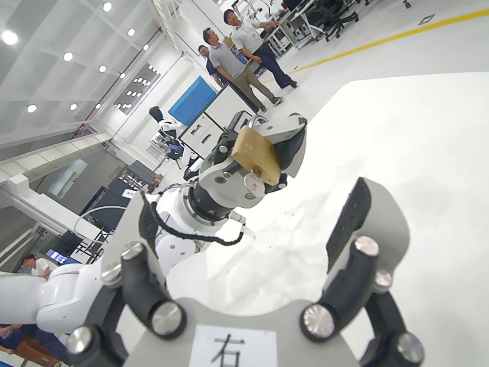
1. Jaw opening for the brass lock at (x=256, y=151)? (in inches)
It's about 1.3 inches across.
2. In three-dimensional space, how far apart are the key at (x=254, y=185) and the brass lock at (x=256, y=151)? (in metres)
Looks like 0.044 metres.
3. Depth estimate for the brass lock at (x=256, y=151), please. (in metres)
Somewhere near 0.166 metres.
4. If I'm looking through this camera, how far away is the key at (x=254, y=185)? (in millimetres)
The camera is 200 millimetres from the key at (x=254, y=185).
